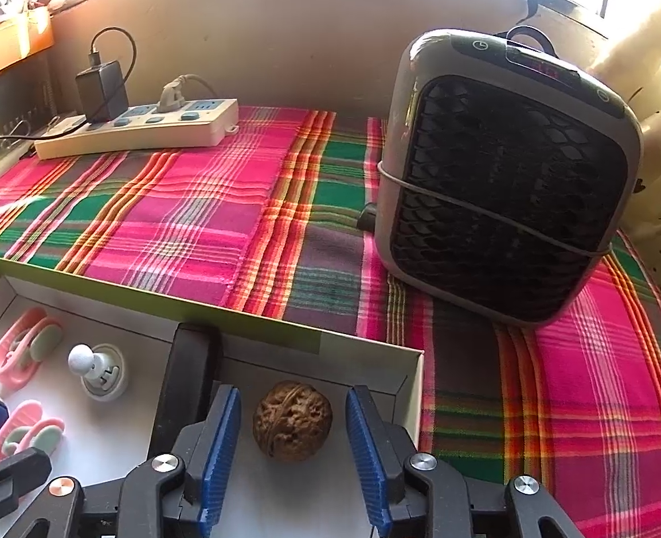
Of the brown walnut near (x=292, y=420) and the spot at (x=225, y=431), the shallower in depth is the spot at (x=225, y=431).
Of the grey fan heater near (x=505, y=174) and the spot at (x=321, y=169), the shallower in depth is the grey fan heater near (x=505, y=174).
Of the spot at (x=386, y=38) and the spot at (x=457, y=309), the shallower in depth is the spot at (x=457, y=309).
